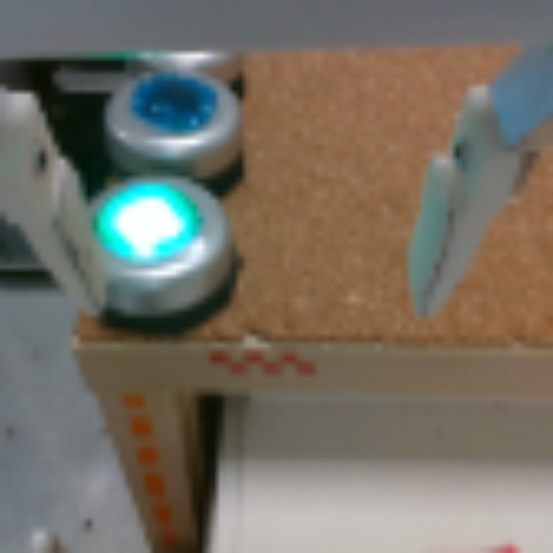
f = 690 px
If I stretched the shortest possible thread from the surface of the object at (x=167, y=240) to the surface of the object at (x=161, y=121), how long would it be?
about 2cm
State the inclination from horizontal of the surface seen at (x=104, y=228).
about 18°
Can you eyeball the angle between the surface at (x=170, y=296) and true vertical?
about 17°
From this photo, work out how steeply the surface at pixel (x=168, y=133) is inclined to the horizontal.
about 11°
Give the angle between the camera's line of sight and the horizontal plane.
about 49°
